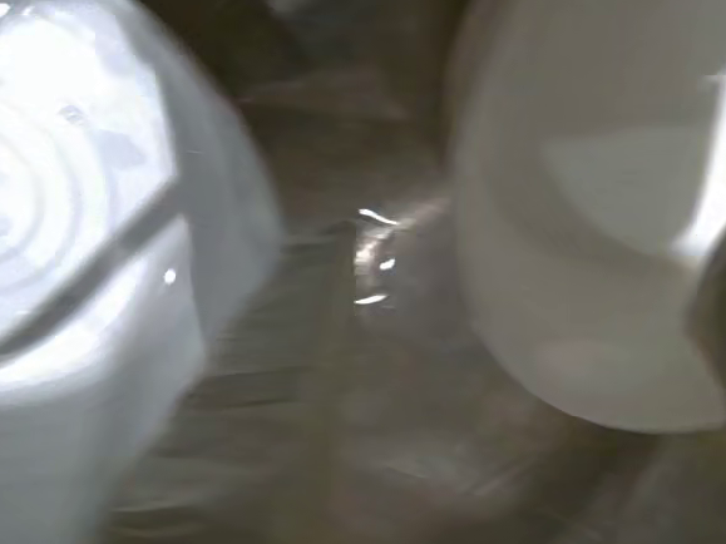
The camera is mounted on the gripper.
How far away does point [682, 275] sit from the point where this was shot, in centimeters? About 19.2 centimeters
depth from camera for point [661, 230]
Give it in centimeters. About 19.2 centimeters
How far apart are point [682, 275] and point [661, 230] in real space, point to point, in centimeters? About 1.2 centimeters
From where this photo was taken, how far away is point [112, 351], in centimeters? About 18.7 centimeters
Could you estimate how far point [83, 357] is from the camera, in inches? About 7.4 inches
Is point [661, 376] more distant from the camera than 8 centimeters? Yes
